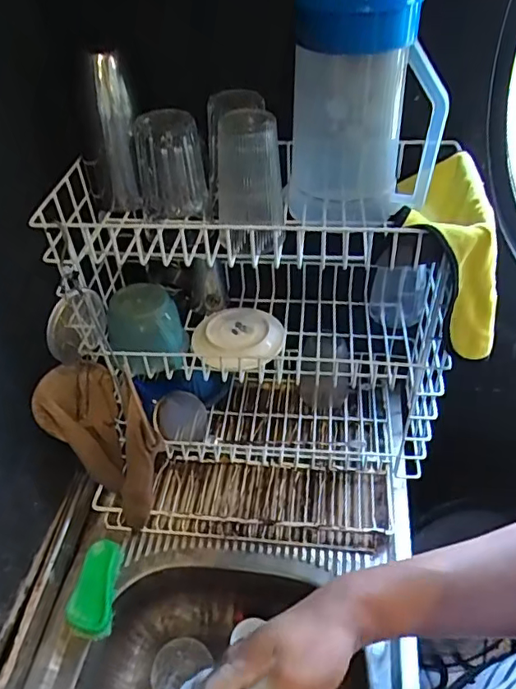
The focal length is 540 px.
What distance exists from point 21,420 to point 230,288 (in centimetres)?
35.9

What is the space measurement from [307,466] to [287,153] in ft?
1.532

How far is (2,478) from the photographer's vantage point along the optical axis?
62.3 cm

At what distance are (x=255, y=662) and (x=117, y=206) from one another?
558 millimetres

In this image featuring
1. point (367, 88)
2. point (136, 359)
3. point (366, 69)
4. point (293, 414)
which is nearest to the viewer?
point (366, 69)

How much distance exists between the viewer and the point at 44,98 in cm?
61.3

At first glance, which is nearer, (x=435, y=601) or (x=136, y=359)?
(x=435, y=601)

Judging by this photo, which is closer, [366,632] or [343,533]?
[366,632]

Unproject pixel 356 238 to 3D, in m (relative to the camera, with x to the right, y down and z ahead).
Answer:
(0.104, -0.112, 0.575)

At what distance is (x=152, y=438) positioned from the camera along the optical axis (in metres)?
0.707

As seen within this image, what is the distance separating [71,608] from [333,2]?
29.24 inches

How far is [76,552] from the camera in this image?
78.0 centimetres

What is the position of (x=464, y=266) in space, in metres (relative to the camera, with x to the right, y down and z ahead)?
(0.208, -0.078, 0.547)

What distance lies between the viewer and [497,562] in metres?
0.398

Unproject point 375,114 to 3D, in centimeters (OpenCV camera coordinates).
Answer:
(13.5, -26.3, 62.1)

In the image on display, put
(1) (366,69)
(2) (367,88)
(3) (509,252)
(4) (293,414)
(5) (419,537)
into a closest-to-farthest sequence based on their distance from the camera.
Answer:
(1) (366,69)
(2) (367,88)
(3) (509,252)
(4) (293,414)
(5) (419,537)

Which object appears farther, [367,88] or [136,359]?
[136,359]

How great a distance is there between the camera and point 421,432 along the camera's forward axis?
798 mm

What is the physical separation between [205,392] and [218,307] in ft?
0.536

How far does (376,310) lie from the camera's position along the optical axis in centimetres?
85.5

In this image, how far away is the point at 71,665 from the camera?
27.48 inches

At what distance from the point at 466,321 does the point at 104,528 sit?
58.9 cm

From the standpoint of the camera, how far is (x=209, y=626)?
80.4cm
